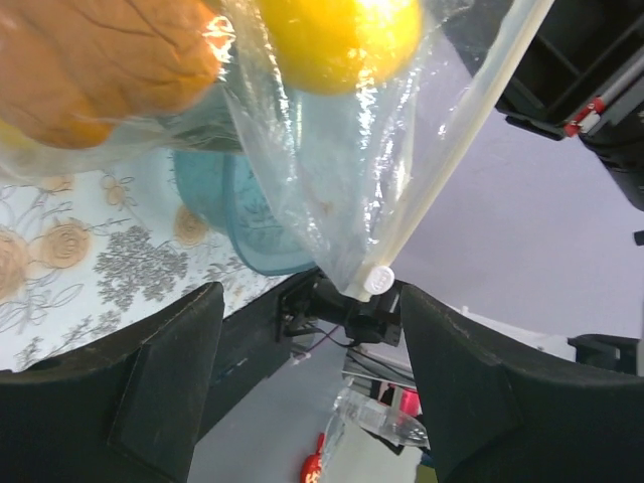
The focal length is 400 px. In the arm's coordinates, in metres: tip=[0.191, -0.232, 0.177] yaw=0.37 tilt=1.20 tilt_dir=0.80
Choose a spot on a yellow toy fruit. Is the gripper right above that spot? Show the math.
Yellow toy fruit: pixel (336, 45)
Where the gripper would land: (33, 224)
Offset right in the image: about 0.017 m
Offset up in the image: about 0.083 m
Image right, in the arm's axes = (cos(yaw), sin(yaw)) = (cos(0.37), sin(0.37)) = (0.932, 0.362)
Image up, in the arm's axes = (-sin(yaw), cos(yaw)) = (-0.362, 0.932)
Move = offset right * image right + offset up * image up = 0.017 * (0.932, 0.362) + 0.083 * (-0.362, 0.932) = (-0.014, 0.084) m
New position = tip + move = (0.191, -0.232) + (-0.014, 0.084) = (0.177, -0.148) m
Length of the move = sqrt((-0.014)^2 + 0.084^2) = 0.085 m
Lined up (within 0.02 m)? 0.085 >= 0.02, so no
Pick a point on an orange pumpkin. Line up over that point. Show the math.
Orange pumpkin: pixel (88, 64)
Where the gripper would land: (33, 224)
Offset right in the image: about -0.035 m (measured parallel to the ground, though from here the point appears right of the landing spot)
Offset up in the image: about 0.079 m
Image right, in the arm's axes = (cos(yaw), sin(yaw)) = (cos(0.37), sin(0.37)) = (0.932, 0.362)
Image up, in the arm's axes = (-sin(yaw), cos(yaw)) = (-0.362, 0.932)
Move = offset right * image right + offset up * image up = -0.035 * (0.932, 0.362) + 0.079 * (-0.362, 0.932) = (-0.061, 0.061) m
New position = tip + move = (0.191, -0.232) + (-0.061, 0.061) = (0.130, -0.171) m
Length of the move = sqrt((-0.061)^2 + 0.061^2) = 0.086 m
Already lined up (within 0.02 m)? 0.086 >= 0.02, so no
